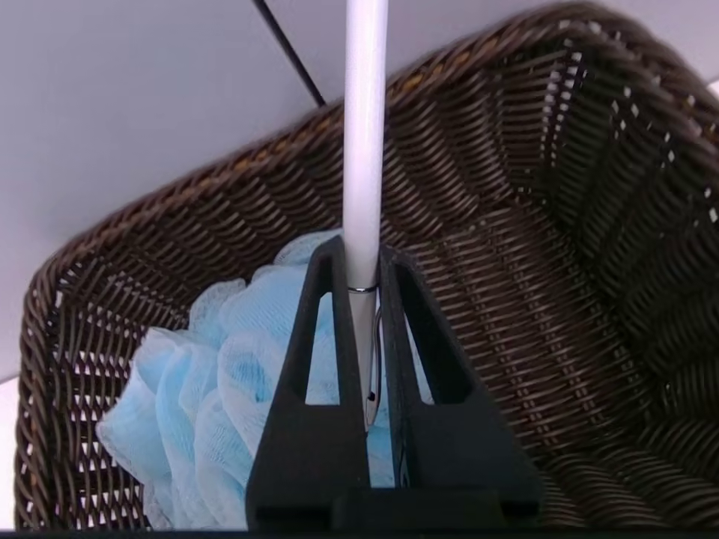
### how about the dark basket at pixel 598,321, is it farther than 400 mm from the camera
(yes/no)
no

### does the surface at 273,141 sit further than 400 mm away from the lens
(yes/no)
no

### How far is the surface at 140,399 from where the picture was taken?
155 mm

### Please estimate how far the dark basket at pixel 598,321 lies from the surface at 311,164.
155 mm

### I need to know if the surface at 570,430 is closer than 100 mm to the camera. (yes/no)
no

